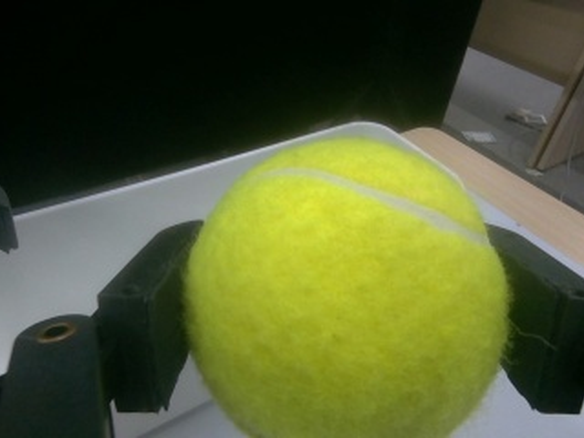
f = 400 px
Input: Pixel column 243, row 199 — depth (m)? Number only.
Output: 0.07
Input: Pixel column 221, row 92 — depth (m)? Number only.
Output: 1.22
Input: Pixel column 265, row 125 — depth (m)? Number only.
Output: 1.39
Input: Pixel column 530, row 143 — depth (m)? Number only.
Output: 1.71
Input: Pixel column 278, row 39 — depth (m)? Number only.
Output: 1.19
Input: Pixel column 170, row 207 — depth (m)? Number only.
Output: 0.24
Input: Guess how far pixel column 537, row 81 is from the lens. Answer in m. Number only.
Output: 2.19
